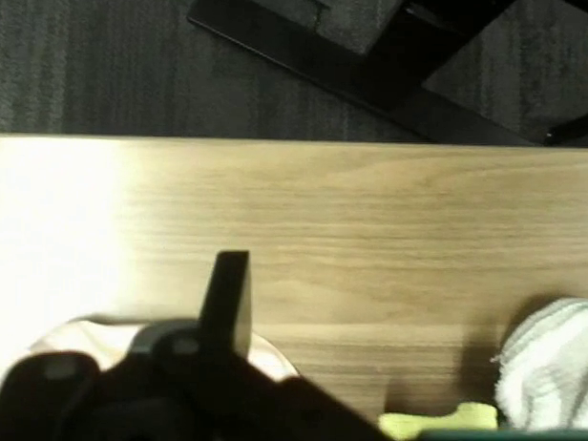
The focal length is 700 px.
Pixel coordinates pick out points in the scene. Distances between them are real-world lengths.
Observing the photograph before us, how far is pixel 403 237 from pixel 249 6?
0.761 metres

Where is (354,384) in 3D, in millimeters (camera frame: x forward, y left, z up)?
(407, -35, -94)

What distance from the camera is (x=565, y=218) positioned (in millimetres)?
420

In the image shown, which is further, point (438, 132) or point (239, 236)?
point (438, 132)

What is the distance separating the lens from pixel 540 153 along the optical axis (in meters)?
0.420

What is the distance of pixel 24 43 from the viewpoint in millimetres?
1100

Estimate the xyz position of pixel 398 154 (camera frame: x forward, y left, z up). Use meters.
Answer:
(0.413, -0.062, 0.040)

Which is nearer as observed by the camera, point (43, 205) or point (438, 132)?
point (43, 205)

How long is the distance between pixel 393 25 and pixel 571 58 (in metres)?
0.561

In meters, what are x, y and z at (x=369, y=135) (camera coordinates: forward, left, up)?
(1.132, -0.124, 0.140)

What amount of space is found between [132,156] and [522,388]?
10.00 inches

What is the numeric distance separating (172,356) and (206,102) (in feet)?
3.380

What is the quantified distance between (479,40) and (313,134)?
12.62 inches

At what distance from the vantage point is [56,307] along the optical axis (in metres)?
0.395

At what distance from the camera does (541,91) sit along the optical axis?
3.768ft

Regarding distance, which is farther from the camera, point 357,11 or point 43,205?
point 357,11

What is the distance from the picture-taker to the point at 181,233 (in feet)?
1.315

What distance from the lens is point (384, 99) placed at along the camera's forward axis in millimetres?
1082

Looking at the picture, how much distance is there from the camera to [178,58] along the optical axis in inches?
43.83

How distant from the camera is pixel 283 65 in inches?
42.40

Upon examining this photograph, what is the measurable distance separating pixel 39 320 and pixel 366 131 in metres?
0.806
